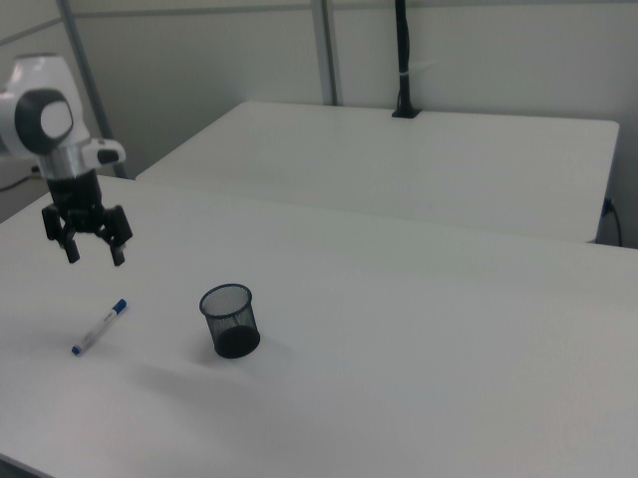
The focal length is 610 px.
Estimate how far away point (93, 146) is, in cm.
95.2
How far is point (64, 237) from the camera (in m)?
1.03
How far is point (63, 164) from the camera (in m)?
0.93
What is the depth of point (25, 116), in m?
0.81
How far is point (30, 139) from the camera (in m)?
0.82
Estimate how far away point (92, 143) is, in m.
0.96
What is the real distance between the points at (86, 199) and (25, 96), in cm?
20.1
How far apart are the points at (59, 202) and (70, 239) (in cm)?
10.3
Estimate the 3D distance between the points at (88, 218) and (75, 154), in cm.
11.5
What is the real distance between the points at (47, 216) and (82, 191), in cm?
10.8
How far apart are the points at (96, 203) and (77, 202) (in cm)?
3.1
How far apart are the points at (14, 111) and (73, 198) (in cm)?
18.8
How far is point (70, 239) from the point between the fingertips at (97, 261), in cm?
6.0
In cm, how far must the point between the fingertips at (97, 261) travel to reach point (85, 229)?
6.9
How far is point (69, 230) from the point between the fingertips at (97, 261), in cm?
7.3
